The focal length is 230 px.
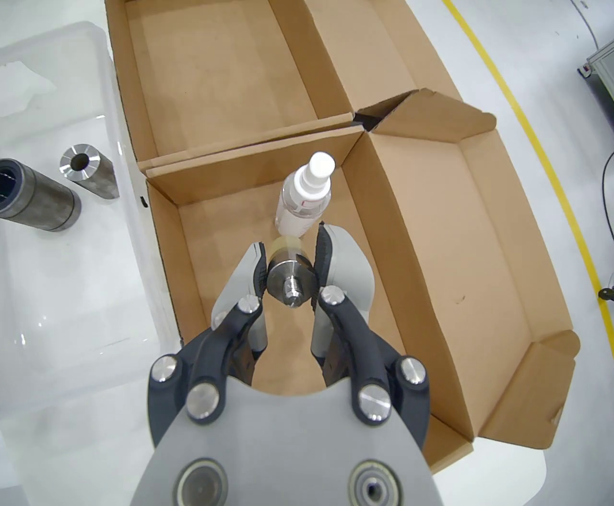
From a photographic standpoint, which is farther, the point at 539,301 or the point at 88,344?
the point at 539,301

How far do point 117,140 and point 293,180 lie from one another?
0.136m

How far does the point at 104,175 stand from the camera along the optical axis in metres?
0.216

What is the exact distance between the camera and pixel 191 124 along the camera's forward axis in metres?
0.275

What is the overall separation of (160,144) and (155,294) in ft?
0.655

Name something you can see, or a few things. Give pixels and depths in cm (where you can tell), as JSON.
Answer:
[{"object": "clear tray", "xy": [72, 312]}, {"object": "white bottle", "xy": [308, 196], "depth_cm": 15.7}]

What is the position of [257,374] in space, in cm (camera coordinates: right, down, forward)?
(-4.5, 14.0, 24.0)

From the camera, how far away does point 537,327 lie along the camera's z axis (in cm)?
29.9

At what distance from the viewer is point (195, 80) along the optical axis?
285 mm

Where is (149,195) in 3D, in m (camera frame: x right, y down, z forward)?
(-0.127, -0.041, 0.192)

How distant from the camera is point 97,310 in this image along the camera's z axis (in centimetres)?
23.2

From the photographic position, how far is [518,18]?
1489mm

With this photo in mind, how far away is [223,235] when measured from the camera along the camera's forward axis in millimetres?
259

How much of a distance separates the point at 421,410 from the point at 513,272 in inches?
14.67

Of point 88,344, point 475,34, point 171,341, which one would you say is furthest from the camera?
point 475,34

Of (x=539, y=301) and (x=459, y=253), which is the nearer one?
(x=459, y=253)

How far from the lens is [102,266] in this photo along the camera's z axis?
0.785 ft

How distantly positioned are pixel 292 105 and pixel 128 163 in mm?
212
